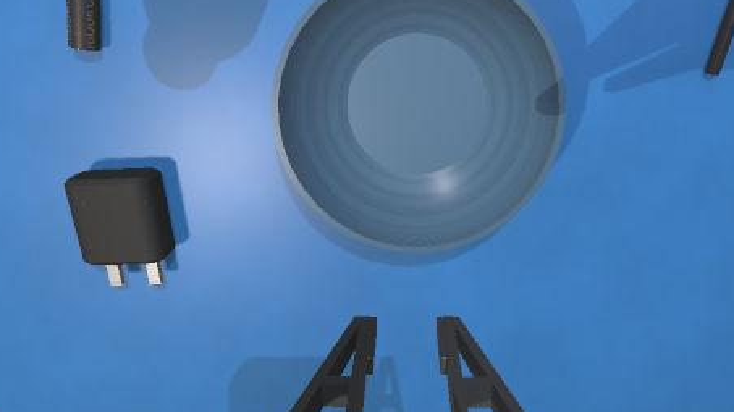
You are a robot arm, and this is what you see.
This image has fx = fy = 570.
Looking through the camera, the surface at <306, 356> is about 13.5 in away.
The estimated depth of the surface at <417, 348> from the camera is 13.2 in.
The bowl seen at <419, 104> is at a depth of 11.3 in.
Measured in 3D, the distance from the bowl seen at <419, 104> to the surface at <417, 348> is 5.7 in.
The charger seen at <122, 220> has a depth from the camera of 11.6 in.
